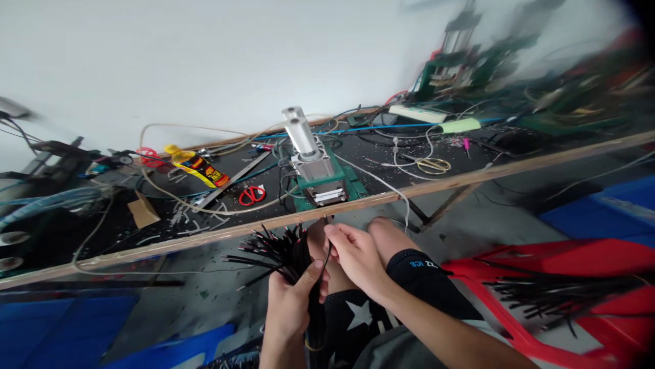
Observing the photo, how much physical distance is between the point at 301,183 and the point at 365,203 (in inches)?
6.94

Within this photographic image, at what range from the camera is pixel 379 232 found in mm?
507

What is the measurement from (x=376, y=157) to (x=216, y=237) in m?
0.52

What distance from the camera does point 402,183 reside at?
419 mm

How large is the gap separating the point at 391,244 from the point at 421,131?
52.8 cm

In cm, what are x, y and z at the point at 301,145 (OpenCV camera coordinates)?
(-3.2, -6.8, 21.7)

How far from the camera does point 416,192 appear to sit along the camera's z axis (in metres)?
0.39

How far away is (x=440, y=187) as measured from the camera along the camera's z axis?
1.275ft

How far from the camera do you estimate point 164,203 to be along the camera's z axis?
1.698 feet

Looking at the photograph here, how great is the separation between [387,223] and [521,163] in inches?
15.38

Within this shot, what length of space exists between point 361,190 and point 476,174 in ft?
0.90

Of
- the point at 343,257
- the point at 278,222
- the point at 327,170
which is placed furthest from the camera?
the point at 278,222

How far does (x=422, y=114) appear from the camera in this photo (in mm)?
605

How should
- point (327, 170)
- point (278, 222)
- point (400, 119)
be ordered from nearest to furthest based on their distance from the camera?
point (327, 170) → point (278, 222) → point (400, 119)

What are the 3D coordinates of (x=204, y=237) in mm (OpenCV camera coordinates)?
(-278, 166, 371)

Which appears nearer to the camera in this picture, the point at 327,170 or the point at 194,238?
the point at 327,170

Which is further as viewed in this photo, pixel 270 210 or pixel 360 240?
pixel 270 210

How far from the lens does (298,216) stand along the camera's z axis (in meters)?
0.38

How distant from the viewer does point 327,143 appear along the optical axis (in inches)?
13.75

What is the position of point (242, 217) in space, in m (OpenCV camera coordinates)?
(-0.221, 0.121, 0.427)

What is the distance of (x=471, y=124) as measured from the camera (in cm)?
52.8

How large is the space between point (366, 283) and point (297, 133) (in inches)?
10.44

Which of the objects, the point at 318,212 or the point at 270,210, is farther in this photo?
the point at 270,210
